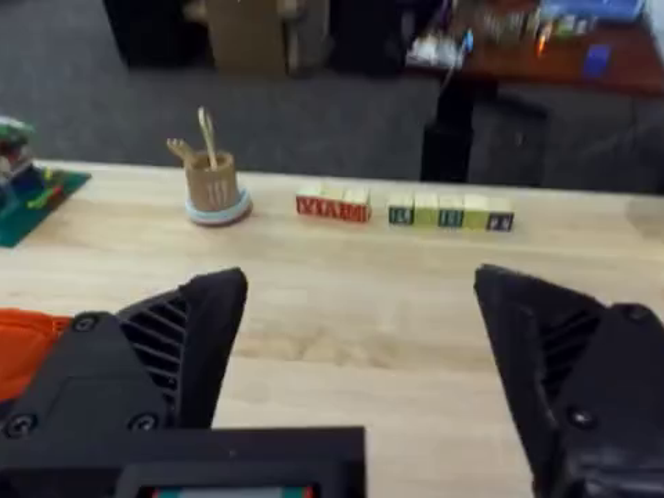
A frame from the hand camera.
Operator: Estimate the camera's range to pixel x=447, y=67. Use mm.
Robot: About 1301 mm
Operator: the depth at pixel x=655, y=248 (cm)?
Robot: About 57.8 cm
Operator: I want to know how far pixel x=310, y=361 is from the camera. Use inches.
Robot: About 18.7 in
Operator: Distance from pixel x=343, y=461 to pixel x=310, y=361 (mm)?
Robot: About 386 mm
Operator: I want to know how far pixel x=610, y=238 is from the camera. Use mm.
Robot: About 593 mm
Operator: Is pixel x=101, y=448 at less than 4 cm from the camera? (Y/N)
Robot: N
